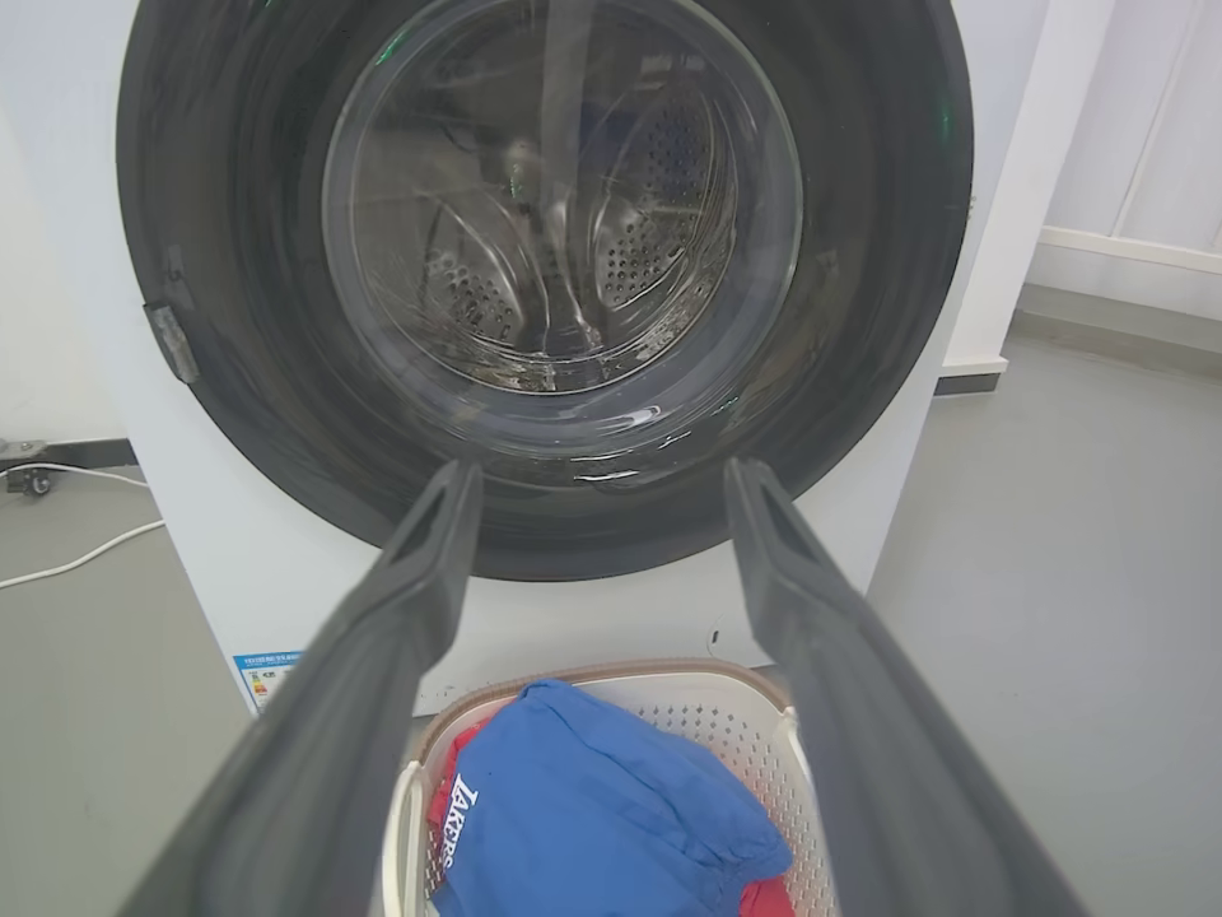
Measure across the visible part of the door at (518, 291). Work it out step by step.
True size ≈ 48.6 cm
Edge pixels: (141, 291), (945, 291)
Size in pixels = 945 − 141 = 804 px
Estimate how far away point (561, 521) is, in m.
0.47
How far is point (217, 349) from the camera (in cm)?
36.6
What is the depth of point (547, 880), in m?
0.42
